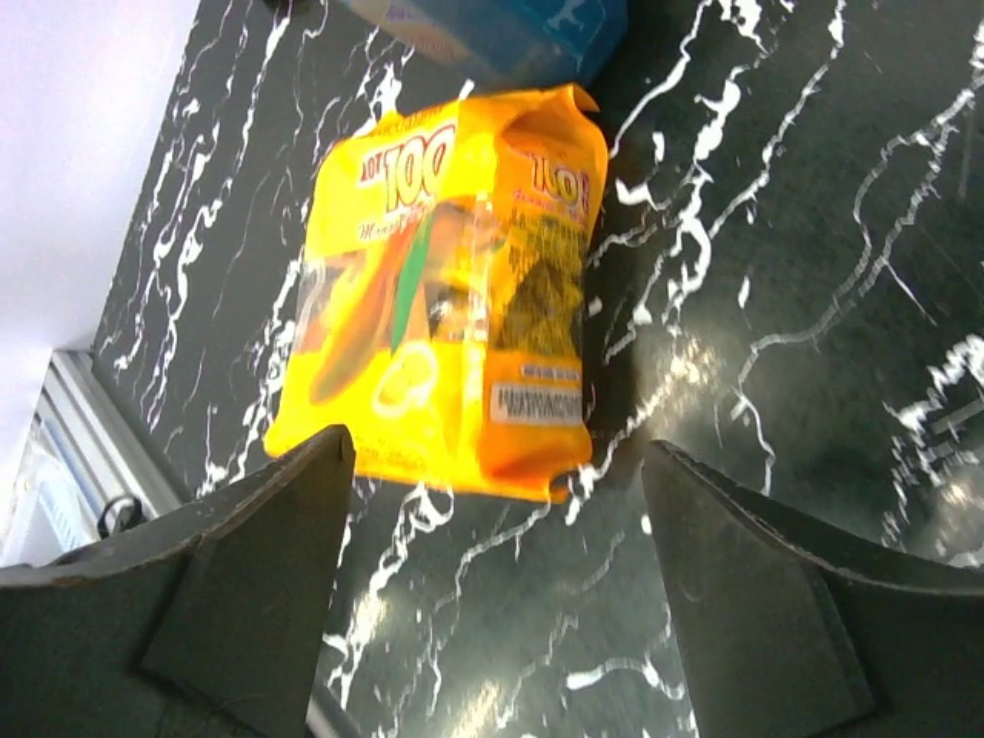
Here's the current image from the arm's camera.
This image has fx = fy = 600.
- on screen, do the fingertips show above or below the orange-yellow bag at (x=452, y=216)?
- below
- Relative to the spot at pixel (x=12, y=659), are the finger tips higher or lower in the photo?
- higher
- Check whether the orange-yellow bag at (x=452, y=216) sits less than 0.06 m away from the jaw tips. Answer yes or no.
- no
